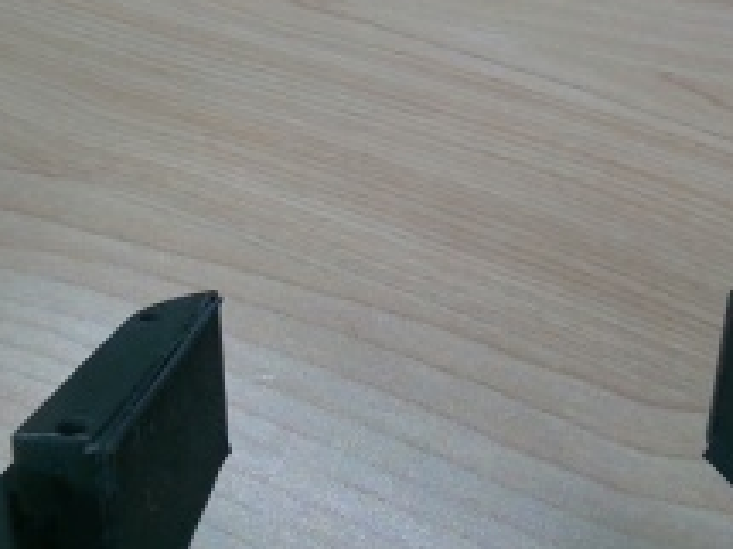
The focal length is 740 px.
Less than 7 centimetres from the camera: is that where the point at column 646, row 431 is? Return a boolean. -> false
Say the depth of the point at column 659, row 496. A rough figure will do. -> 13 centimetres or so.
In terms of depth, which comes first from the camera: the point at column 669, row 315 or the point at column 83, row 462? -> the point at column 83, row 462
Looking at this photo, what's the depth of the point at column 663, row 346? A rough figure will do. -> It's 14 centimetres away.
Tell me how far into the scene the point at column 693, row 387 sits, measured from the camera. A rough figure will do. -> Looks like 14 centimetres.
Compute the depth of the point at column 513, row 475 in camera coordinates. A rough figure will do. -> Maybe 13 centimetres.
Determine the distance from the point at column 663, row 346 to the point at column 513, row 475. A rough figure will do. -> Approximately 4 centimetres.
